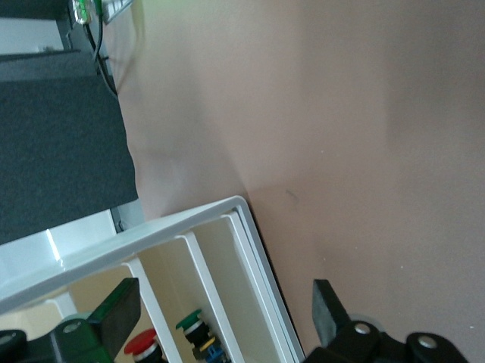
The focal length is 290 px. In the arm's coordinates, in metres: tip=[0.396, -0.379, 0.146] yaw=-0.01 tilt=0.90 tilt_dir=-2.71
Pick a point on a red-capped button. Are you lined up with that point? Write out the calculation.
Red-capped button: at (141, 342)
Spot straight below the gripper: (364, 205)
Offset right in the image: about -0.140 m
Offset up in the image: about -0.164 m
Image right, in the arm's axes = (cos(yaw), sin(yaw)) = (cos(-0.01), sin(-0.01)) = (1.000, -0.010)
Image up, in the arm's axes = (-sin(yaw), cos(yaw)) = (0.010, 1.000)
Move = offset right * image right + offset up * image up = -0.140 * (1.000, -0.010) + (-0.164) * (0.010, 1.000) = (-0.142, -0.163) m
Target = tip + move = (0.396, -0.379) + (-0.142, -0.163) = (0.254, -0.542) m
Distance to move = sqrt((-0.142)^2 + (-0.163)^2) = 0.216 m
Lined up (within 0.02 m)? 0.216 >= 0.02, so no
